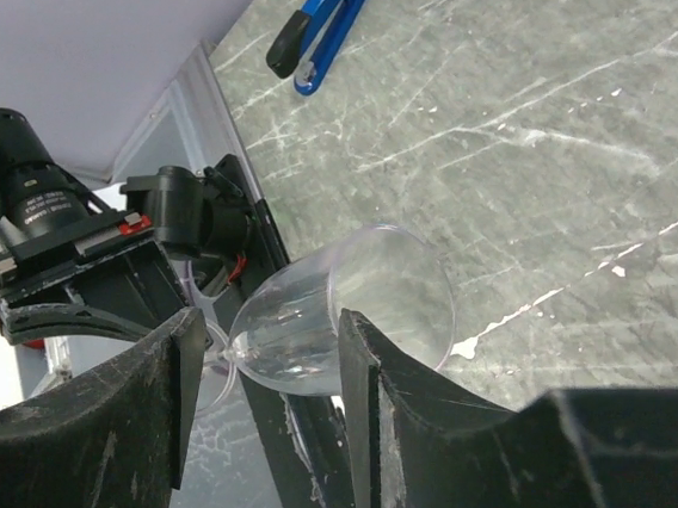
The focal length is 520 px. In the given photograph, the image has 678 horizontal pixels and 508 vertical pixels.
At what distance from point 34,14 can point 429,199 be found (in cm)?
50.8

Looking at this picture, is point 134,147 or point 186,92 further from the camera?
point 134,147

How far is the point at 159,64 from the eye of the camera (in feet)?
2.320

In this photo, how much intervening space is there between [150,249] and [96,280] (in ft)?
0.133

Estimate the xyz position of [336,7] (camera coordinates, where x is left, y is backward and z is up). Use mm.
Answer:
(4, -529, 253)

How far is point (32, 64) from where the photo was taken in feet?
2.051

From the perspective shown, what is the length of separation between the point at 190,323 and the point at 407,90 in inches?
16.44

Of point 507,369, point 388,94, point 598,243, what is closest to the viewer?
point 598,243

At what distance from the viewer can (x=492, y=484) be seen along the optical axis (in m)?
0.047

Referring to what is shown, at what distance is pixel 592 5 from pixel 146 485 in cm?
44.9

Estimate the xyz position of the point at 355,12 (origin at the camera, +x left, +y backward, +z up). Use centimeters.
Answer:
(-1.6, -54.2, 25.3)

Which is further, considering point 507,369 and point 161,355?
point 507,369

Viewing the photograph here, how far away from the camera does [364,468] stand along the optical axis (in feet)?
0.313

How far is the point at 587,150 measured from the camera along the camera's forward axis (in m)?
0.394

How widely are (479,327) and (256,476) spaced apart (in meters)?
0.295

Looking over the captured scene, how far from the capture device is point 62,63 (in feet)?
2.107

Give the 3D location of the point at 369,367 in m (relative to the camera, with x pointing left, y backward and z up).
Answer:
(-0.005, -0.097, -0.021)

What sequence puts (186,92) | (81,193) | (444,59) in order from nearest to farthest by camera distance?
1. (81,193)
2. (444,59)
3. (186,92)

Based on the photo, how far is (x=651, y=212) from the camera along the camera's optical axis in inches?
14.38

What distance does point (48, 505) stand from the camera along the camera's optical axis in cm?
5.4

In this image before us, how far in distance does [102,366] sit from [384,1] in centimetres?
51.8

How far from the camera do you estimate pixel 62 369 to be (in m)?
0.840

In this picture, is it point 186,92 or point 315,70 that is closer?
point 315,70
